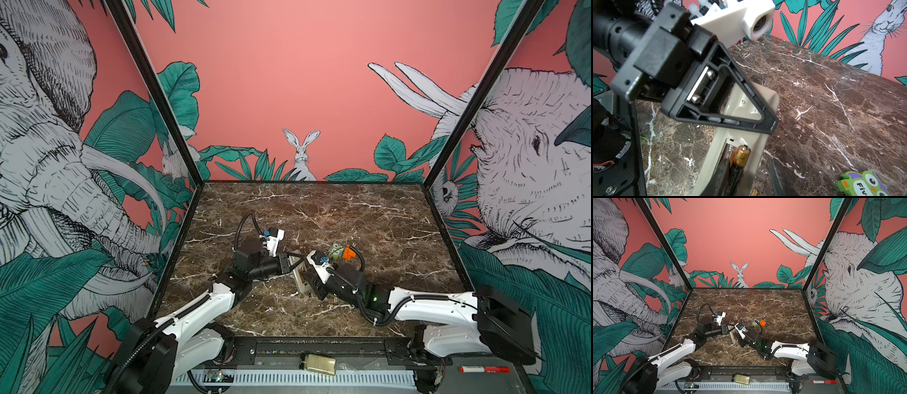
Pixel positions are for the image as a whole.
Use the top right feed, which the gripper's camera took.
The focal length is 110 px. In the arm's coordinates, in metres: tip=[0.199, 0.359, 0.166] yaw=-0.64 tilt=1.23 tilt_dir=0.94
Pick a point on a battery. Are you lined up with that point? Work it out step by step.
Battery: pixel (740, 158)
Where the gripper would land, going straight down: (747, 164)
Error right in the picture ≈ -0.006 m
Error up in the picture ≈ 0.003 m
Picture right, in the arm's axes = (cos(yaw), sin(yaw)) = (cos(-0.64), sin(-0.64)) = (0.802, -0.597)
Picture up, in the arm's axes = (-sin(yaw), cos(yaw)) = (0.597, 0.802)
Move = error right × picture right + error up × picture up = -0.006 × (0.802, -0.597) + 0.003 × (0.597, 0.802) = (-0.003, 0.006) m
New position = tip + move = (0.199, 0.359) + (-0.003, 0.006) = (0.196, 0.365) m
Distance to move = √((-0.003)² + 0.006²) = 0.007 m
Lined up (within 0.02 m)? 0.007 < 0.02, so yes
